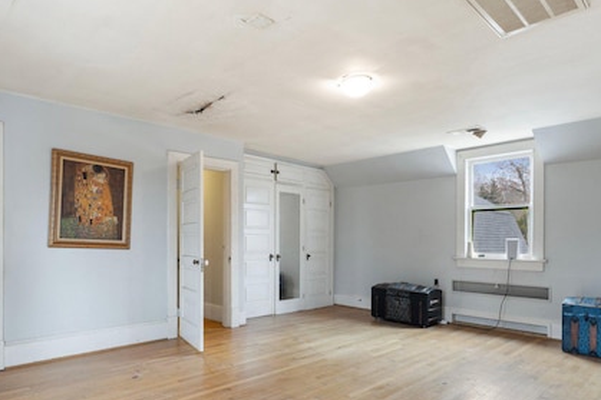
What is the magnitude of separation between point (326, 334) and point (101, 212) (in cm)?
313

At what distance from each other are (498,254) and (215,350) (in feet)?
13.7

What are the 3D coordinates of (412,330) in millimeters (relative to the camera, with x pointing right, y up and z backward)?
(1567, -1858, -5426)

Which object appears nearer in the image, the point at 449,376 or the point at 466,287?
the point at 449,376

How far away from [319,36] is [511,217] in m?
4.30

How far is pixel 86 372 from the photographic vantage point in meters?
3.35

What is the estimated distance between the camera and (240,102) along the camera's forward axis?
3.97 metres

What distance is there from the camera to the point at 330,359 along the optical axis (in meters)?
3.96

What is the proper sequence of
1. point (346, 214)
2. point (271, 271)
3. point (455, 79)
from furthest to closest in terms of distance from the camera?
1. point (346, 214)
2. point (271, 271)
3. point (455, 79)

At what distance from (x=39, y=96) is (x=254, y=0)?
2.69m

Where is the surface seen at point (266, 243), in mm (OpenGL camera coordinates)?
(-569, -720, -6248)

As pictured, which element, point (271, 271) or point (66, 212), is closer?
point (66, 212)

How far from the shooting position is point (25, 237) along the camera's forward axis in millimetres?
3588

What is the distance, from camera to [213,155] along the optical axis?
5.22 meters

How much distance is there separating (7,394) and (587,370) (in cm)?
521

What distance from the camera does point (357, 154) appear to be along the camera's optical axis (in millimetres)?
6329

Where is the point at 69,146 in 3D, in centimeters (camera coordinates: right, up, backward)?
(-239, 53, -396)

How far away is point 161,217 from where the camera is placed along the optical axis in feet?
15.1

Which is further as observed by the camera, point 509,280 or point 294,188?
point 294,188

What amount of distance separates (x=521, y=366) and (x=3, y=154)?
543 cm

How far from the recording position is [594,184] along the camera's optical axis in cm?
502

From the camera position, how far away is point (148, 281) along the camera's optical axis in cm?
440

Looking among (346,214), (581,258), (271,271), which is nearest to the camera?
(581,258)
